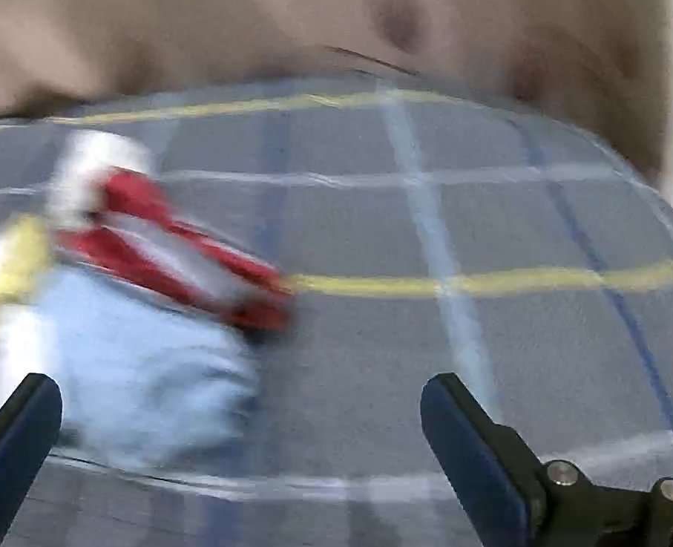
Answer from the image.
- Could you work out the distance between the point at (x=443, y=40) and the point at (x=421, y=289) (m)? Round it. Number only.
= 0.31
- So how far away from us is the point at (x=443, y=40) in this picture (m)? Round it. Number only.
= 0.42
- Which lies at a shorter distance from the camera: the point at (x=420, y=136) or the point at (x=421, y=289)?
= point at (x=421, y=289)
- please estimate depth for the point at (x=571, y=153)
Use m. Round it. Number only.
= 0.34
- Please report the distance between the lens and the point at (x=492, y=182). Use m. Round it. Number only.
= 0.31
